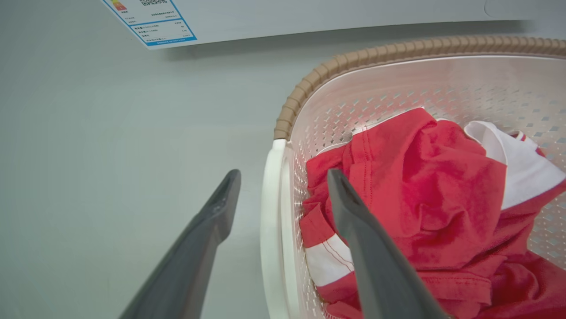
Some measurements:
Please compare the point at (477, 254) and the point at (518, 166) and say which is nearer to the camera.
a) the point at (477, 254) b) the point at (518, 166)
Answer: a
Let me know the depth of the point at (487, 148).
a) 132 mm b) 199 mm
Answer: b
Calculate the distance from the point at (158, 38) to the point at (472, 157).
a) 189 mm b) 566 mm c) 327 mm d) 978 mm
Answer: c
